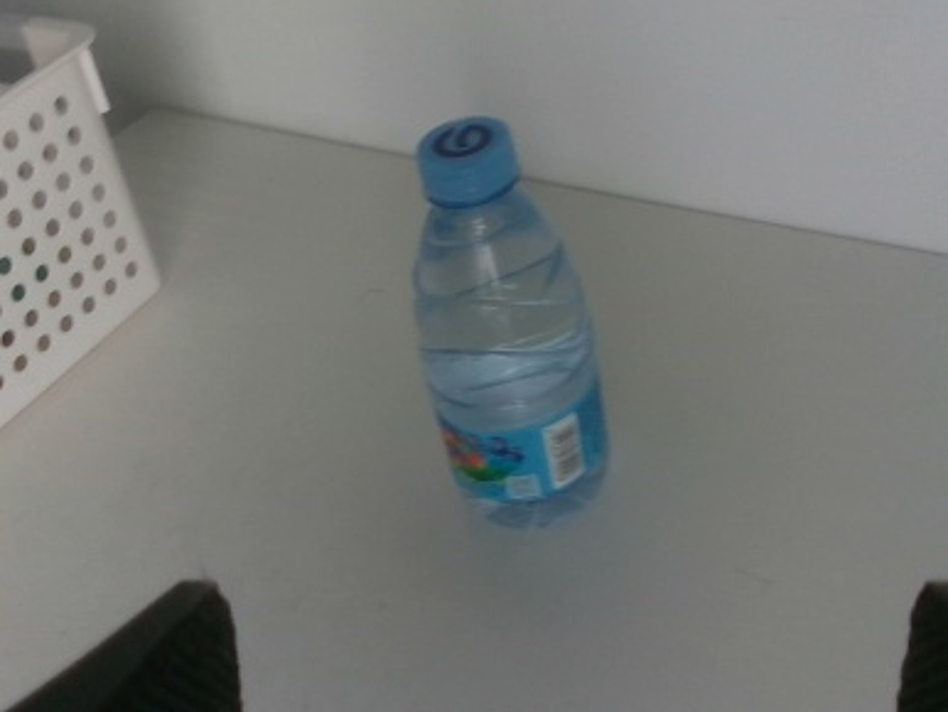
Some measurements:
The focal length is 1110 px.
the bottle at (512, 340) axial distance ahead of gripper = 0.264m.
